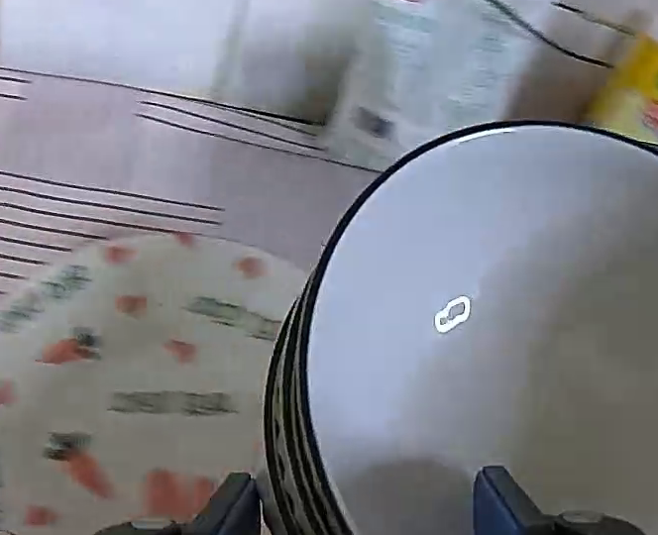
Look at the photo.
| nearest to cam (the point at (264,22)|the point at (125,447)) | The point at (125,447). |
| the point at (519,521) depth | 10.3 cm. |
| depth reading for the point at (200,74) | 44.3 cm. |
| closer one (the point at (493,270), the point at (277,195)) | The point at (493,270). |
| the point at (200,74) to the point at (233,121) straight line | 3.6 cm. |
| the point at (233,121) depth | 44.7 cm. |
